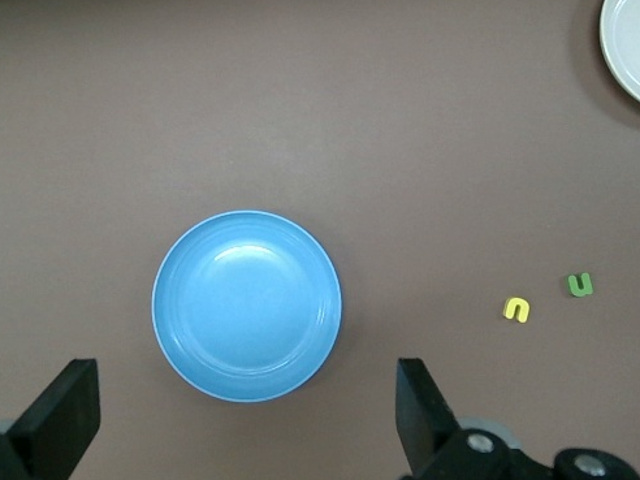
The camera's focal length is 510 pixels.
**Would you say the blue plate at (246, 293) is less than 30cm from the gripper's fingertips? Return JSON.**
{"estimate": false}

